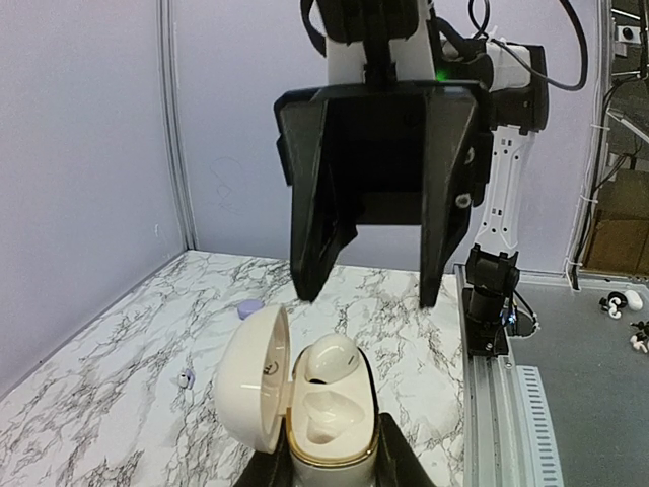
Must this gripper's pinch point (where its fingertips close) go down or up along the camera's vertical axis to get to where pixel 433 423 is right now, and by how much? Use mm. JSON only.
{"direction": "down", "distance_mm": 166}

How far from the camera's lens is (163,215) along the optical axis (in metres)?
0.845

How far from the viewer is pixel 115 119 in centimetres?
63.1

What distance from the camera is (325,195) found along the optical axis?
0.127 meters

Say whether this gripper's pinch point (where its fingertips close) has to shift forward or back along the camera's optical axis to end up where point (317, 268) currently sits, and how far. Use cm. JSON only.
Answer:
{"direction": "forward", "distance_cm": 2.5}

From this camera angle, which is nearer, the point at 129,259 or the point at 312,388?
the point at 312,388

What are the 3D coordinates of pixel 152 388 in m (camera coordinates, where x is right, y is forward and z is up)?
(-0.270, 0.443, -0.209)

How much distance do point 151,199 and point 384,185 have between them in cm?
80.3

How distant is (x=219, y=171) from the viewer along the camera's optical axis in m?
0.846

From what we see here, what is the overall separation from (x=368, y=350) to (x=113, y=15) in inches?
34.64

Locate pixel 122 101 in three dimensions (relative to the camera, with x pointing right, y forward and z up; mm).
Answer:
(-482, 640, 342)

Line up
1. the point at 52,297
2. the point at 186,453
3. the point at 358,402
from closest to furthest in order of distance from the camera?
the point at 358,402
the point at 186,453
the point at 52,297

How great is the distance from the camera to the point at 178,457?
1.112 ft

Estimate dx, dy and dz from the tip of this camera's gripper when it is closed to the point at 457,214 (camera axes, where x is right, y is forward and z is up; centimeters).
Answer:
(5.3, 4.4, 6.8)

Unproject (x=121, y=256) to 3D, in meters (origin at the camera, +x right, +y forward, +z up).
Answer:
(-0.494, 0.705, -0.014)

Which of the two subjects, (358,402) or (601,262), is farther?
(601,262)

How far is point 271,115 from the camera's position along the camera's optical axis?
2.449 ft

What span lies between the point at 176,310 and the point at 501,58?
2.212ft

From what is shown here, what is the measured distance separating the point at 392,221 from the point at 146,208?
0.795 m

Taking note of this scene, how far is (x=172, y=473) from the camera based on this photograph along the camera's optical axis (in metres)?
0.317

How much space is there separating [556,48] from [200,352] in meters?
0.888

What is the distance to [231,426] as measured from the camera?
0.215 ft

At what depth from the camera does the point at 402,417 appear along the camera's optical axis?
39.7cm

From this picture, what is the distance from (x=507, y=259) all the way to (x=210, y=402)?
48.6 centimetres

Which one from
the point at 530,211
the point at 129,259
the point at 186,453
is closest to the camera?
the point at 186,453

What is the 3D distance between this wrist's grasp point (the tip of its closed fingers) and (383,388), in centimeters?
38.7

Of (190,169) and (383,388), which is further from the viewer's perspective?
(190,169)
